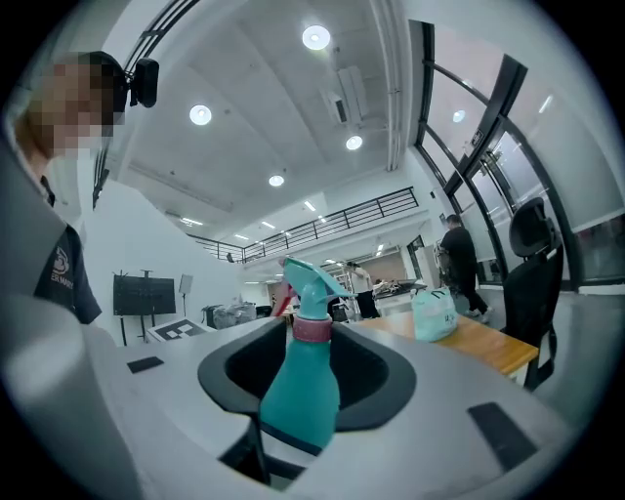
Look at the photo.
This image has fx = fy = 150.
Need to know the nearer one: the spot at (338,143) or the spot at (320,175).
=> spot at (338,143)
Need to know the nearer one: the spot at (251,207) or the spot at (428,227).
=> spot at (428,227)
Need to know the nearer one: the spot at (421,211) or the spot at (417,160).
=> spot at (417,160)
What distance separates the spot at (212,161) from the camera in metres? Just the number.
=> 3.23
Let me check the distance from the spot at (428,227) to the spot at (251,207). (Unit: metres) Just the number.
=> 6.01
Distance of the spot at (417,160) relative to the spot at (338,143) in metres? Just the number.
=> 2.24
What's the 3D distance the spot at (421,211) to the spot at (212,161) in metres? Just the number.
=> 6.05
